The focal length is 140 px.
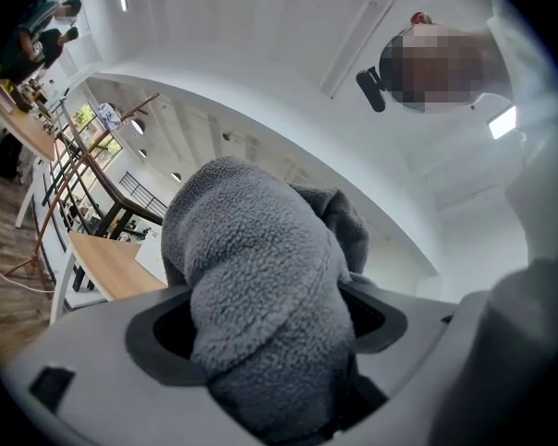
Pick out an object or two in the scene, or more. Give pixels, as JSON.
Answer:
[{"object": "fleece", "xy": [265, 317]}]

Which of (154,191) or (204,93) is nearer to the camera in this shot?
(204,93)

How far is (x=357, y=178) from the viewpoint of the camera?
115.9 cm

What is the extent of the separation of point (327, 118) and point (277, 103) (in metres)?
0.573

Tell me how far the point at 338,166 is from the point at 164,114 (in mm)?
5578

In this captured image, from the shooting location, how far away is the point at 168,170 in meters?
5.488

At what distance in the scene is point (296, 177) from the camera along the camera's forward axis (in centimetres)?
349.2

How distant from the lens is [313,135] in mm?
1151

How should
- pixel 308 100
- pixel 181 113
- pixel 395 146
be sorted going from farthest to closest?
pixel 181 113 > pixel 395 146 > pixel 308 100

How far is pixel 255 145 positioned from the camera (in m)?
3.153

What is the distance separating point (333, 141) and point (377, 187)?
2.092ft

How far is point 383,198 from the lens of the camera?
3.954 feet

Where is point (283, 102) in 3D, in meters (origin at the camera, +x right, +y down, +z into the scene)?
(0.056, -1.290, 1.192)

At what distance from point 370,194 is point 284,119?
42.18 inches

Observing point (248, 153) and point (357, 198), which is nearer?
point (357, 198)

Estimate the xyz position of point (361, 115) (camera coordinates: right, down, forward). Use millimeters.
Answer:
(1172, -1478, 1480)

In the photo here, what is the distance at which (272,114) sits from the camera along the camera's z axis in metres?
1.088

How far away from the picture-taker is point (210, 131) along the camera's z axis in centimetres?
330.4
